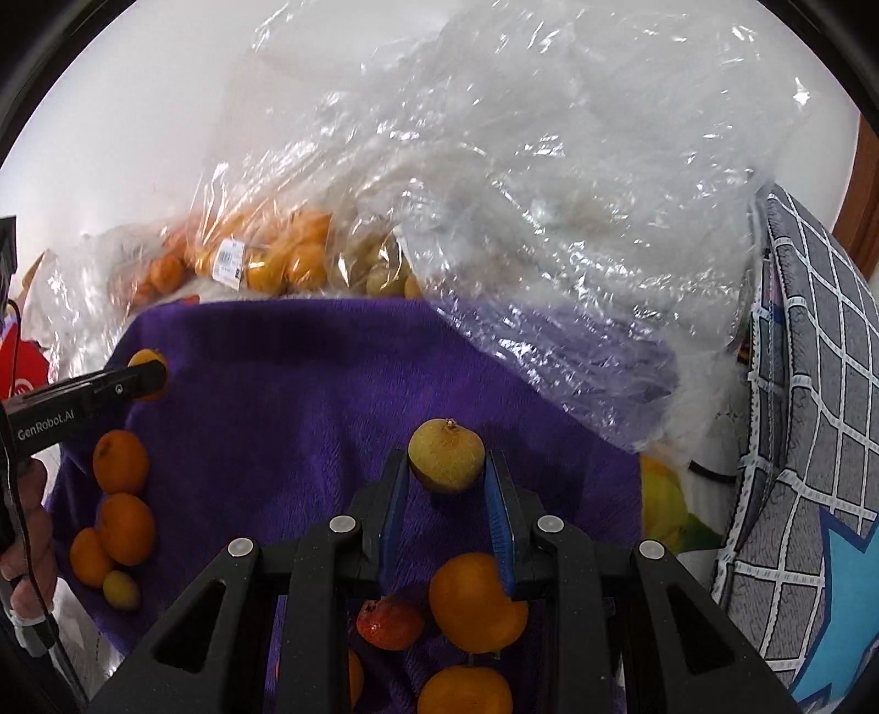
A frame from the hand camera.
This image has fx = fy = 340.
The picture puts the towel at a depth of 17.3 cm.
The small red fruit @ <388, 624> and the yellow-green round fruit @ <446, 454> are 6.2 cm apart.
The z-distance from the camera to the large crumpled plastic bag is 14.2 cm.
